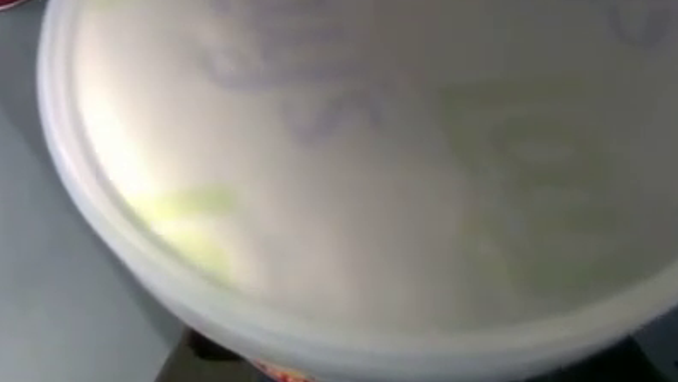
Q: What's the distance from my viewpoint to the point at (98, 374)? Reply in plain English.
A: Close to 23.5 cm.
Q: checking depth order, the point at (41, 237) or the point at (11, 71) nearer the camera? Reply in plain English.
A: The point at (41, 237), I think.
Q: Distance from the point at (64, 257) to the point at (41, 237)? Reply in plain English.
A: Roughly 1.8 cm in a straight line.
